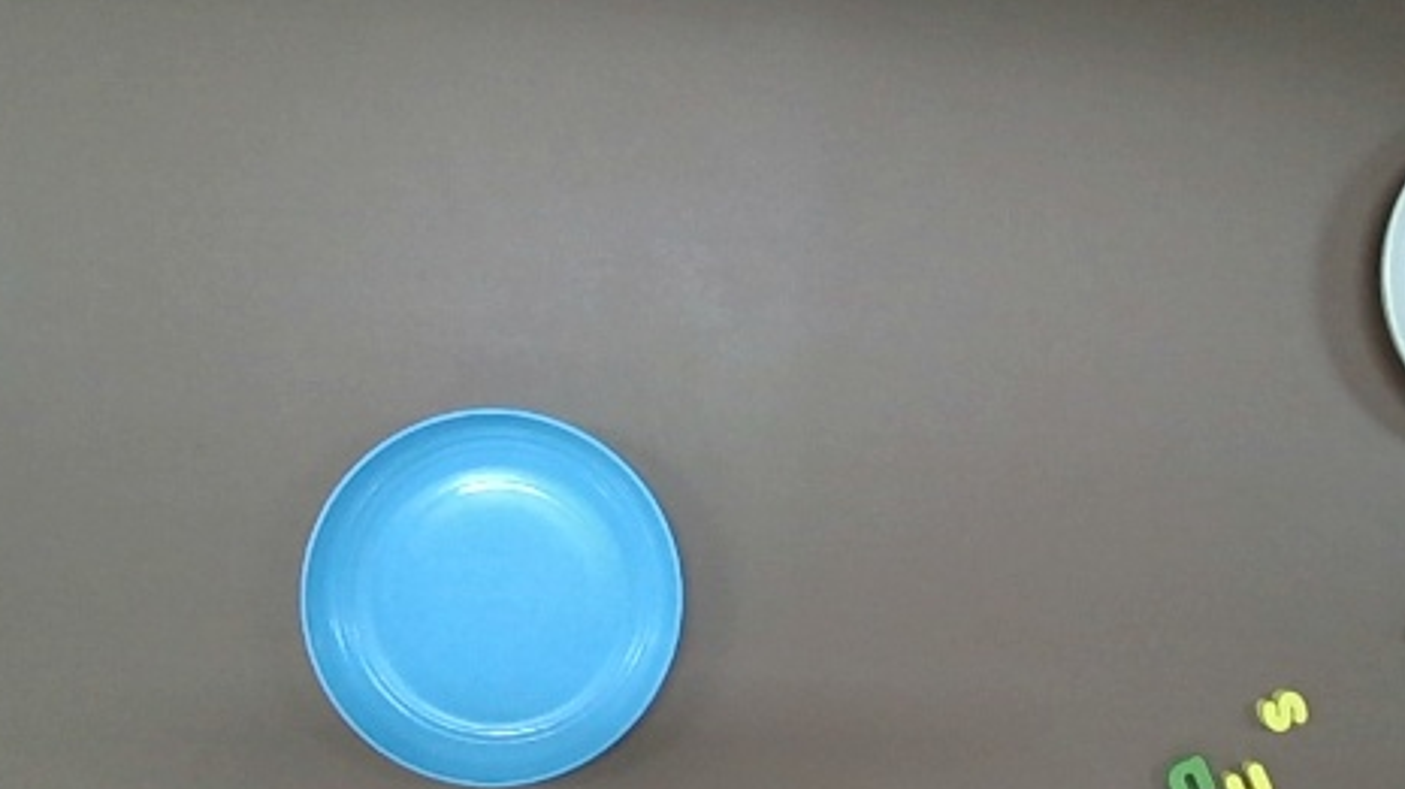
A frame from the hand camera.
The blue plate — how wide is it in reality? about 199 mm
